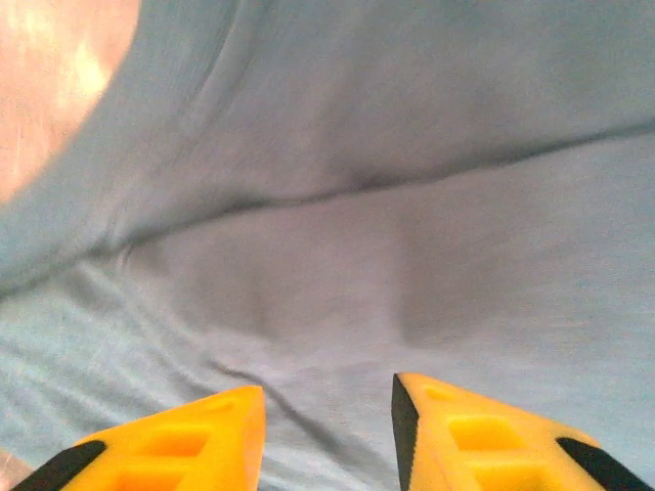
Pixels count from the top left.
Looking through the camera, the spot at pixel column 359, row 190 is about 9.8 cm away.
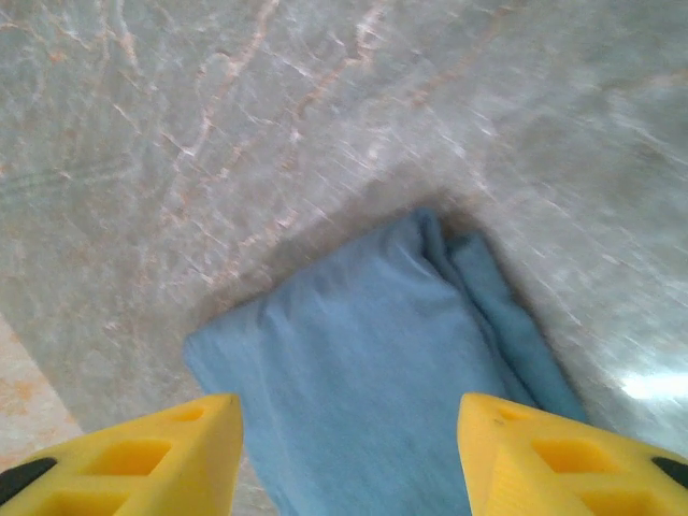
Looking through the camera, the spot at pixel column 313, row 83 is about 16.7 cm away.
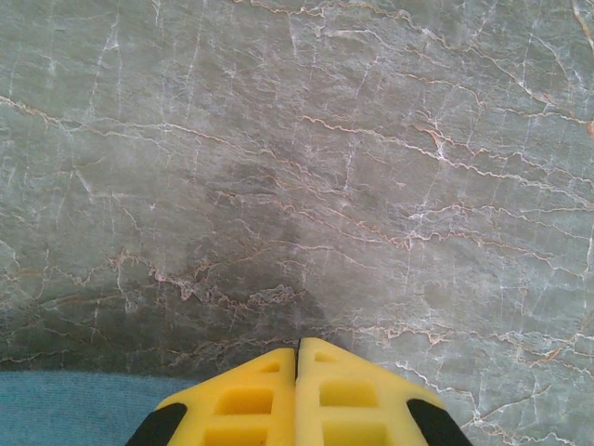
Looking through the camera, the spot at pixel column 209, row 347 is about 17.0 cm away.
